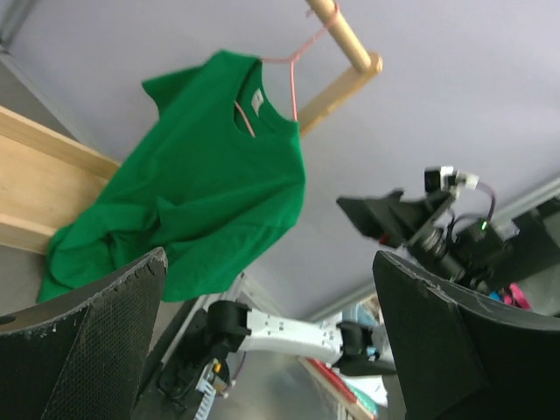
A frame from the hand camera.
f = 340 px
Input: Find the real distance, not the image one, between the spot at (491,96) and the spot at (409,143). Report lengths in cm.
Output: 17.5
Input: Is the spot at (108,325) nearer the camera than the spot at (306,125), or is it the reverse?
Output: spot at (108,325)
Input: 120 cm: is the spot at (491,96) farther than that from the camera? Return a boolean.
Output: False
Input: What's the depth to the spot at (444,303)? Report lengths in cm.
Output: 8.7
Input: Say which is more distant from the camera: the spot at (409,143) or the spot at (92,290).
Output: spot at (409,143)
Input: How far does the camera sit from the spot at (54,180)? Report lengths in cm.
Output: 64.1
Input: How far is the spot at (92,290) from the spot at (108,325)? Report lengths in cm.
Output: 1.1
